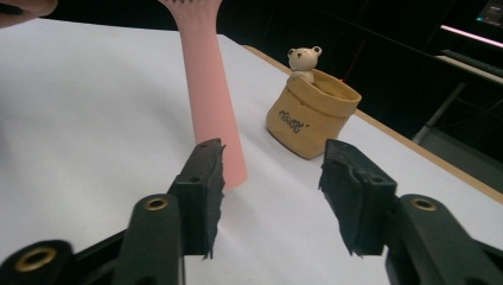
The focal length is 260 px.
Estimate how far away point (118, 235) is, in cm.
6.5
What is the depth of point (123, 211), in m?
0.169
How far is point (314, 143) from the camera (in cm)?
27.0
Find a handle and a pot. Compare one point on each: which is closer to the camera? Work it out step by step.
Handle: at (209, 89), depth ≈ 18.2 cm
Pot: at (309, 112), depth ≈ 25.8 cm
Comparison: 18.2 < 25.8
Closer to the camera: handle
